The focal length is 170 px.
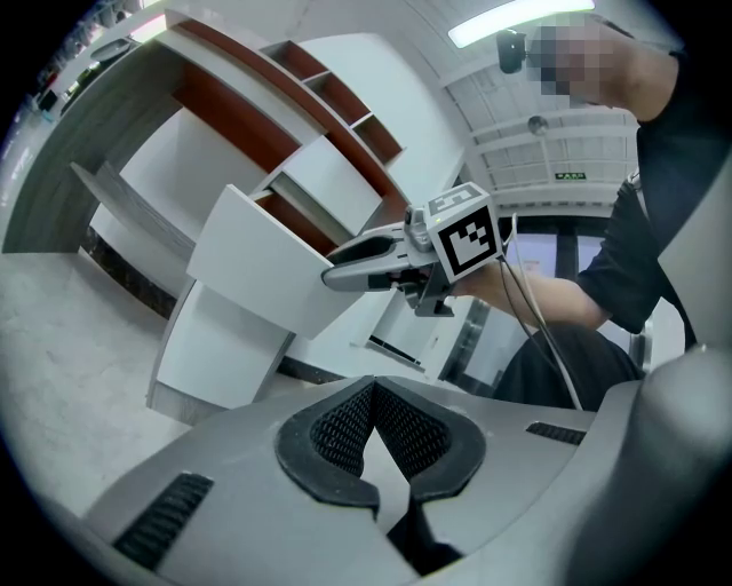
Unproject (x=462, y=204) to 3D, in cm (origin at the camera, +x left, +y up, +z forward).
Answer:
(-8.0, 7.6, 13.2)

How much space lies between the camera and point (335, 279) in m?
0.186

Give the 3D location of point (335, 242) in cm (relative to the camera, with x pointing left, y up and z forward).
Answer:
(7.8, 10.7, 37.1)

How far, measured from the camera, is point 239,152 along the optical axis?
393 mm

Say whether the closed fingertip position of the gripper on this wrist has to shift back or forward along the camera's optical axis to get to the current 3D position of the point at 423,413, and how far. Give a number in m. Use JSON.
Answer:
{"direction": "back", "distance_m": 0.048}

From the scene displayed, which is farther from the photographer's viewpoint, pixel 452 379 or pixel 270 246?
pixel 452 379

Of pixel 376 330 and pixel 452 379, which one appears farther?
pixel 376 330

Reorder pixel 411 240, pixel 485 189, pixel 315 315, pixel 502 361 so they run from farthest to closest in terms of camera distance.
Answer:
pixel 485 189 → pixel 502 361 → pixel 315 315 → pixel 411 240

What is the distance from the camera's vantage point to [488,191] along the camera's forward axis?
1.770 metres

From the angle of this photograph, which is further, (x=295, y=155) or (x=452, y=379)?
(x=452, y=379)

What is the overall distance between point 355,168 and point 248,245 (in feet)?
0.971

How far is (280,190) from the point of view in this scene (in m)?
0.283

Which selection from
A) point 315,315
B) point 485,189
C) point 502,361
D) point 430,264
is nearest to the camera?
point 430,264

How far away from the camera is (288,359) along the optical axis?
0.717m

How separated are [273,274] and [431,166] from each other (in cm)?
140.4

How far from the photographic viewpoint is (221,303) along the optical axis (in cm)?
24.5

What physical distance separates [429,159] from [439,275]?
1368mm

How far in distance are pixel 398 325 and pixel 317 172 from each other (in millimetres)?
2000

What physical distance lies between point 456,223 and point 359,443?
0.569 ft

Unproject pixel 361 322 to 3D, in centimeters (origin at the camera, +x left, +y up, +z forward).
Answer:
(4.9, -17.5, 93.4)

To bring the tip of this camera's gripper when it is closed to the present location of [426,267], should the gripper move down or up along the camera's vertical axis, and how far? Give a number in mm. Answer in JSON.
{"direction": "up", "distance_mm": 75}

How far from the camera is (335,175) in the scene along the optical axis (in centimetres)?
31.3

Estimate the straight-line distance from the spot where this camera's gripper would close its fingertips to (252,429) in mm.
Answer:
82

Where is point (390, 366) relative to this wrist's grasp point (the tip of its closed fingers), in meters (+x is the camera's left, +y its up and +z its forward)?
(-0.128, -0.476, 1.024)

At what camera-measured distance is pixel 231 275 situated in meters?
0.171

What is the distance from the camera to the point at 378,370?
3.504ft

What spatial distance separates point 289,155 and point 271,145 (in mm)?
68
